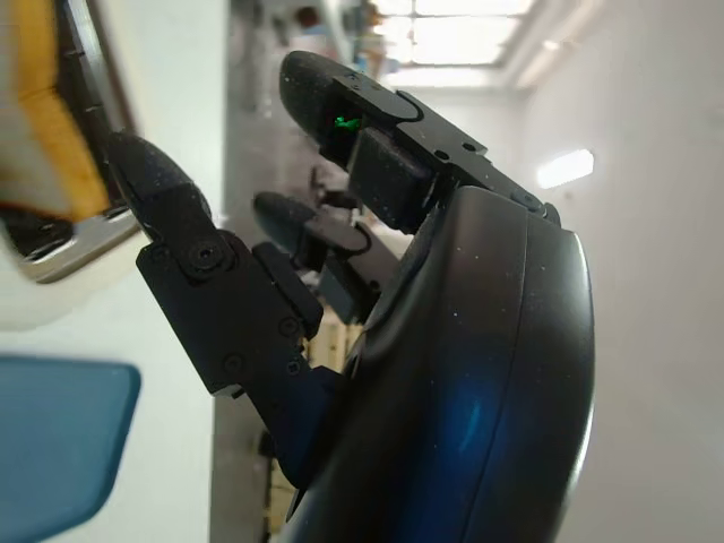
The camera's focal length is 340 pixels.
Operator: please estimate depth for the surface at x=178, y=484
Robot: Measured from the camera, the surface at x=178, y=484 is 52.3 centimetres away.
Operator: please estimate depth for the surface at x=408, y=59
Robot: Measured from the camera, the surface at x=408, y=59 is 378.5 centimetres away.
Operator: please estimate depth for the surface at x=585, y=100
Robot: Measured from the camera, the surface at x=585, y=100 is 298.3 centimetres away.
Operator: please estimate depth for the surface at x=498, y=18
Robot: Measured from the camera, the surface at x=498, y=18 is 331.5 centimetres away.
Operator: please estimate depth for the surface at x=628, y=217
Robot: Measured from the camera, the surface at x=628, y=217 is 253.0 centimetres away.
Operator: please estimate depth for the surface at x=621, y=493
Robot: Measured from the camera, the surface at x=621, y=493 is 235.4 centimetres away.
